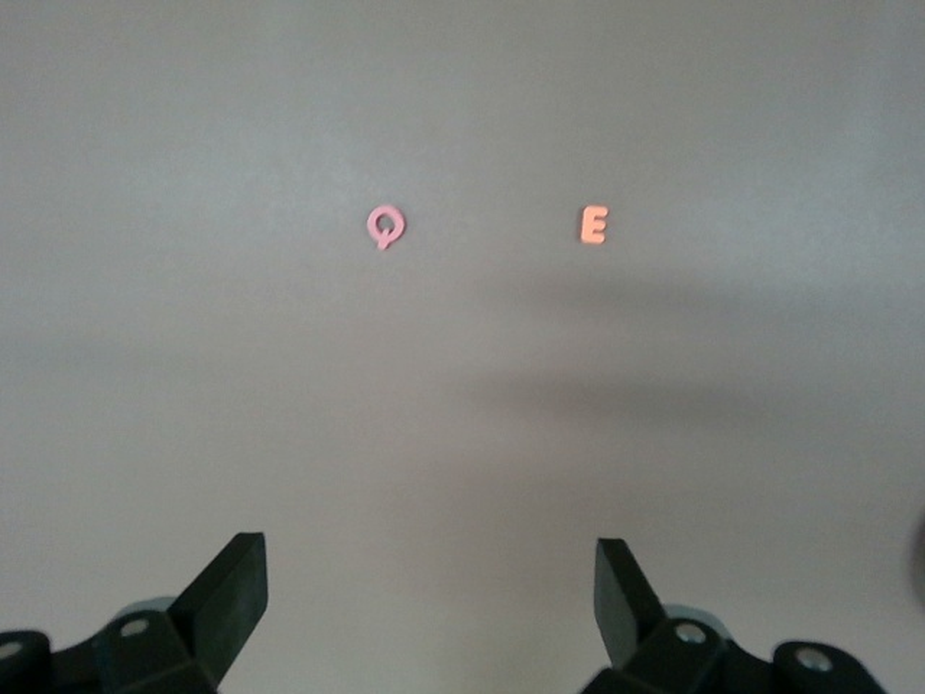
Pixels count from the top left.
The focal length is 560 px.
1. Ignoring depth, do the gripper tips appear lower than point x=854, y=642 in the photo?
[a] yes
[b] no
[b]
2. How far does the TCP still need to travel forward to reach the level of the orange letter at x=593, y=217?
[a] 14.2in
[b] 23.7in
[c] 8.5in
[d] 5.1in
[a]
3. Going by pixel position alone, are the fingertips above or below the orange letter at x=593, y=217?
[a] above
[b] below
[b]
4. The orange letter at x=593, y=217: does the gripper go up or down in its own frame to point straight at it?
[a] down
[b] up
[b]
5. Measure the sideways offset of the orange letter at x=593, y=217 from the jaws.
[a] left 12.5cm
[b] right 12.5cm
[b]
